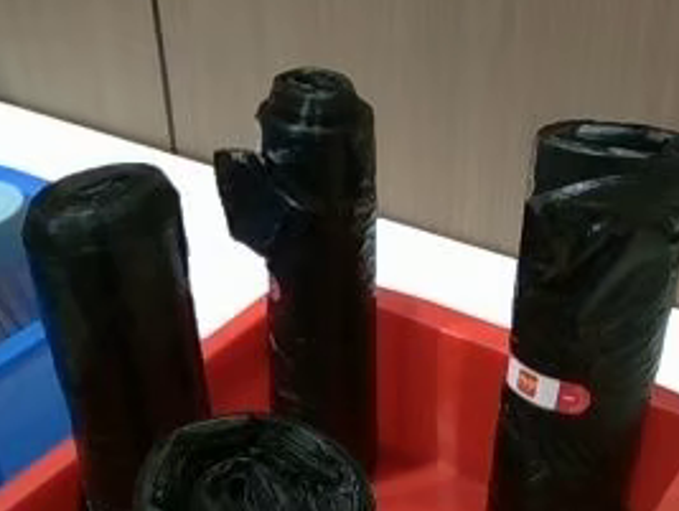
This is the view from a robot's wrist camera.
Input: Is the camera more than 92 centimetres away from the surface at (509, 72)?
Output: No
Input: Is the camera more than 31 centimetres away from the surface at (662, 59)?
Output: Yes
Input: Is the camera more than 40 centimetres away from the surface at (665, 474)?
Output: No
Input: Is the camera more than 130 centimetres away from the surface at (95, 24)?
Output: No
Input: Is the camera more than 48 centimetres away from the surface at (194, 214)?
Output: Yes
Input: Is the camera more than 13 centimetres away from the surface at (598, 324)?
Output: Yes
